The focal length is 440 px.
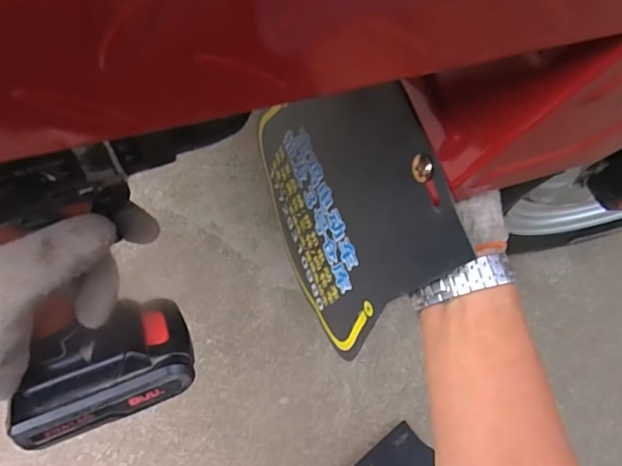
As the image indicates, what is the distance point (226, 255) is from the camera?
0.670m

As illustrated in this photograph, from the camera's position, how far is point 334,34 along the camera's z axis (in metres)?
0.115

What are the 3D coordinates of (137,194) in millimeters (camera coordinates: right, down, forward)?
(-270, -60, 698)

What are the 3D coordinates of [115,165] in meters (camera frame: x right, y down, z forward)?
(-0.092, -0.032, 0.212)

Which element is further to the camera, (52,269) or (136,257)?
(136,257)

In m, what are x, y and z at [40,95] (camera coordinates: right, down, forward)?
(-0.066, -0.034, 0.110)

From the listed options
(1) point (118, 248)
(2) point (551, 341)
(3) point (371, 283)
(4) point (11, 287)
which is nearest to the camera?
(4) point (11, 287)

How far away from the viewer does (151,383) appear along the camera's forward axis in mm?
282

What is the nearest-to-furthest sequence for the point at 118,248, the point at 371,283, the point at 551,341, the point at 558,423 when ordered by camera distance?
the point at 558,423
the point at 371,283
the point at 551,341
the point at 118,248

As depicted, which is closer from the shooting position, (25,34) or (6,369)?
(25,34)

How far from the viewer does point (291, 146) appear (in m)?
0.361

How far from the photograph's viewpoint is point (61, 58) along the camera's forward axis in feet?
0.330

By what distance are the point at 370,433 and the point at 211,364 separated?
233 millimetres

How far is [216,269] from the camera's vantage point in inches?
26.15

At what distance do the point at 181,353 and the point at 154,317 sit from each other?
35 mm

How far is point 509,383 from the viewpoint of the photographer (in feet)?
0.763

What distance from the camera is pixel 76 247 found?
0.219 meters

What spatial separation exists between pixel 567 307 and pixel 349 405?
338mm

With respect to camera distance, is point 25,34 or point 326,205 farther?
point 326,205

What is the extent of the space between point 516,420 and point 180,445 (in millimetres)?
484

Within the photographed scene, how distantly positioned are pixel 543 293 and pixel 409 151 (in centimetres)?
49.0

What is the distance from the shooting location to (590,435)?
0.569 m
